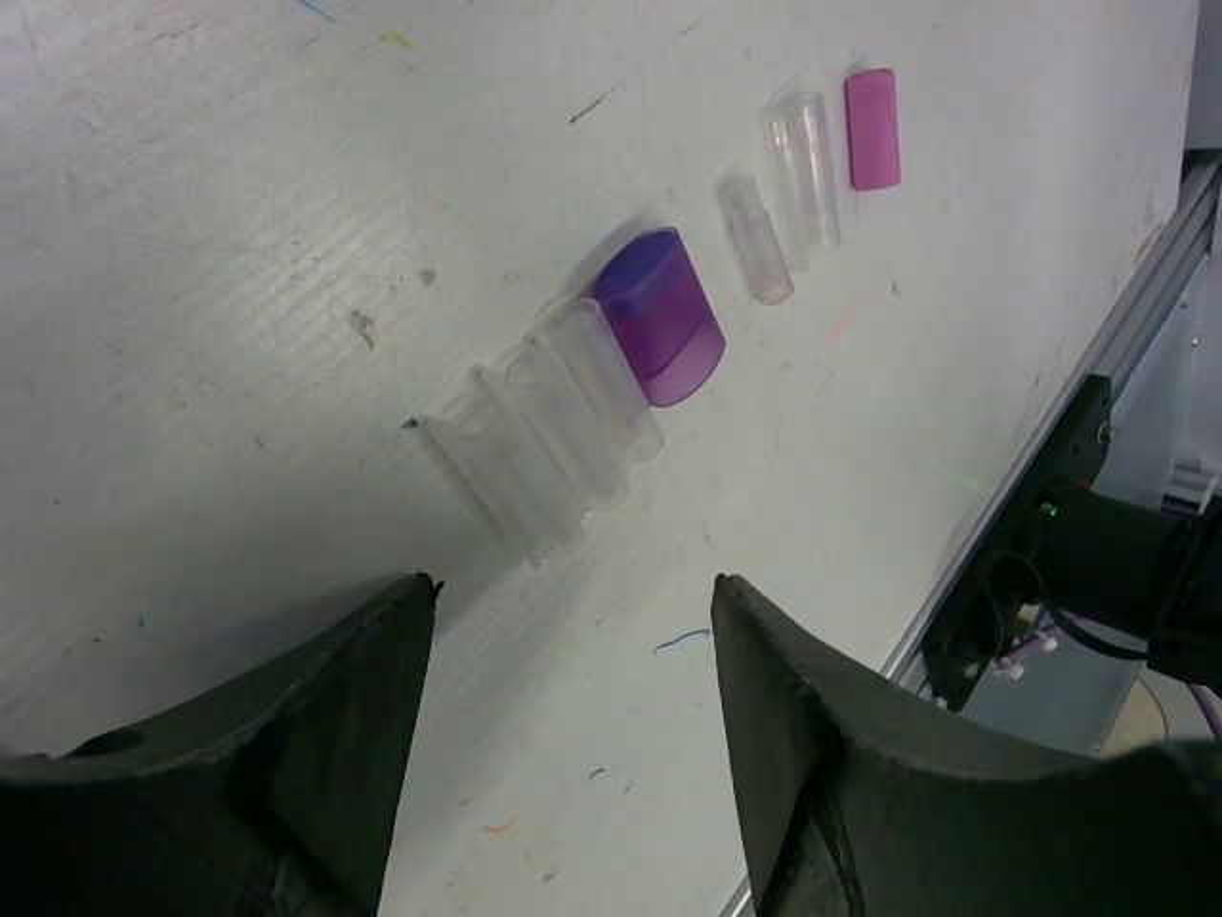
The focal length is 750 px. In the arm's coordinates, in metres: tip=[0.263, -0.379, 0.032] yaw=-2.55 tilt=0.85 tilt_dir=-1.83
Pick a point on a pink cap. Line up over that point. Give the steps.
Pink cap: at (873, 128)
Where the gripper would land: (520, 551)
Error right in the picture ≈ 0.118 m
Error up in the picture ≈ 0.094 m
Picture right, in the arm's axes = (cos(yaw), sin(yaw)) = (cos(-2.55), sin(-2.55)) = (-0.830, -0.558)
Picture up, in the arm's axes = (-sin(yaw), cos(yaw)) = (0.558, -0.830)
Move = error right × picture right + error up × picture up = 0.118 × (-0.830, -0.558) + 0.094 × (0.558, -0.830) = (-0.045, -0.144) m
Goal = tip + move = (0.263, -0.379) + (-0.045, -0.144) = (0.218, -0.523) m
Distance to move = √((-0.045)² + (-0.144)²) = 0.151 m
Lined up before the move (within 0.02 m)? 0.151 ≥ 0.02, so no
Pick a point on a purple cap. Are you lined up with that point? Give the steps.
Purple cap: at (659, 316)
Where the gripper would land: (520, 551)
Error right in the picture ≈ 0.028 m
Error up in the picture ≈ 0.050 m
Picture right, in the arm's axes = (cos(yaw), sin(yaw)) = (cos(-2.55), sin(-2.55)) = (-0.830, -0.558)
Picture up, in the arm's axes = (-sin(yaw), cos(yaw)) = (0.558, -0.830)
Move = error right × picture right + error up × picture up = 0.028 × (-0.830, -0.558) + 0.050 × (0.558, -0.830) = (0.005, -0.057) m
Goal = tip + move = (0.263, -0.379) + (0.005, -0.057) = (0.268, -0.436) m
Distance to move = √(0.005² + (-0.057)²) = 0.057 m
Lined up (within 0.02 m)? 0.057 ≥ 0.02, so no
